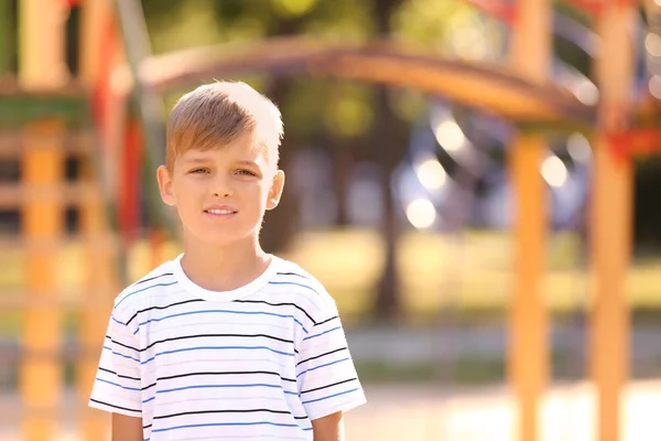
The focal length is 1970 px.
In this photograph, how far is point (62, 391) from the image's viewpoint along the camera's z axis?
14748 millimetres

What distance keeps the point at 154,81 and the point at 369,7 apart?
43.6 ft

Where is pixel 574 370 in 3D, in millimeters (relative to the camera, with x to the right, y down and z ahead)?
(1675, 1032, 13492)

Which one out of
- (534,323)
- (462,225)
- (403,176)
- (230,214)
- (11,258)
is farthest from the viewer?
(11,258)

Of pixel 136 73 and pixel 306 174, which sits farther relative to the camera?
pixel 306 174

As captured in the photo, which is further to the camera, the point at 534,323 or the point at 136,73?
the point at 534,323

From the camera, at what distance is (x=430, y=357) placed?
17386 millimetres

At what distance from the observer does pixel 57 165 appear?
28.5ft

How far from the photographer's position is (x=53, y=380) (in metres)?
8.99

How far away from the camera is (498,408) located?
1333 cm

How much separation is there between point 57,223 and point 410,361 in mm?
8447

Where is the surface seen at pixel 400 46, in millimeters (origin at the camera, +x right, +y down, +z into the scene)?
(351, -871, 9874)

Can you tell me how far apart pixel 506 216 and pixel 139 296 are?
144ft

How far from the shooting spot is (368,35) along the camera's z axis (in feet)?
72.0

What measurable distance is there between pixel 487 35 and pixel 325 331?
12641 millimetres

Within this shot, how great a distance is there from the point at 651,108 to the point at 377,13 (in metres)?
12.7

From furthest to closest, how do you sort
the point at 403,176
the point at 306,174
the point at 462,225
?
1. the point at 306,174
2. the point at 403,176
3. the point at 462,225

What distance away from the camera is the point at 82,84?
8.02 meters

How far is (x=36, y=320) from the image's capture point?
28.7 ft

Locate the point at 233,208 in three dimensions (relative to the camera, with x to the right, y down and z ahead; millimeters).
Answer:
(-154, -18, 3111)

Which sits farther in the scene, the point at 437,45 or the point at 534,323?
the point at 437,45

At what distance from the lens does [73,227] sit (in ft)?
150

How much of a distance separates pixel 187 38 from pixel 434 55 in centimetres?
1591
